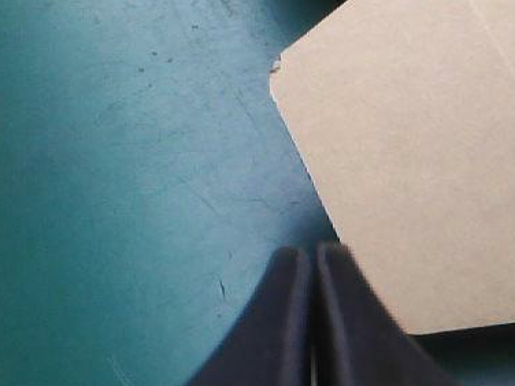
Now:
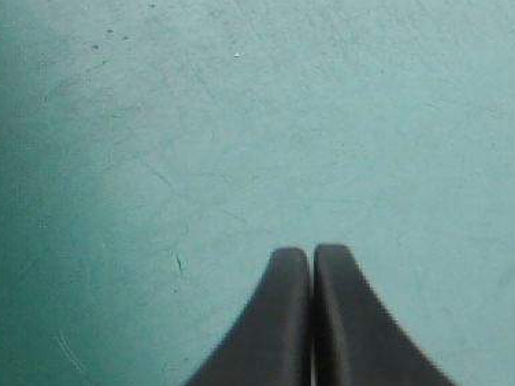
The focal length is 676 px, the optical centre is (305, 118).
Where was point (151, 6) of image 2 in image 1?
[193, 26]
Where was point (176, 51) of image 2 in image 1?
[217, 73]
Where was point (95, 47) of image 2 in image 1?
[140, 70]
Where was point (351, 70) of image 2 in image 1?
hidden
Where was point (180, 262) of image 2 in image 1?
[223, 286]
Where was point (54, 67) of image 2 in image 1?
[102, 90]
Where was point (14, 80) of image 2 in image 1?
[65, 103]
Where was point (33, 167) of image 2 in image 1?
[85, 191]
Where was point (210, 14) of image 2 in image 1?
[250, 35]
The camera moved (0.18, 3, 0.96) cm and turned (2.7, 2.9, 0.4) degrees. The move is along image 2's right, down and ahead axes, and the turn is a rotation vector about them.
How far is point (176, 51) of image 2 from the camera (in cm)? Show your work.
Match in image 1: (217, 73)
Lens distortion: small
With the camera's turn undone = (217, 73) rotated by (-2.7, -2.9, -0.4) degrees = (182, 105)
Shift in y = 105 - 51 = 54 px
Pixels from centre = 105 - 118 = -13 px
Depth = (focal length × move down - pixels from centre × move ahead) / shift = (676 × 3 - (-13) × 0.96) / 54 = (2028 - (-12.48)) / 54 = 2040.48 / 54 = 37.8 cm
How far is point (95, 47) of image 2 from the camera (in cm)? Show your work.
Match in image 1: (140, 70)
Lens distortion: small
With the camera's turn undone = (140, 70) rotated by (-2.7, -2.9, -0.4) degrees = (103, 103)
Shift in y = 103 - 47 = 56 px
Pixels from centre = 103 - 118 = -15 px
Depth = (focal length × move down - pixels from centre × move ahead) / shift = (676 × 3 - (-15) × 0.96) / 56 = (2028 - (-14.4)) / 56 = 2042.4 / 56 = 36.5 cm
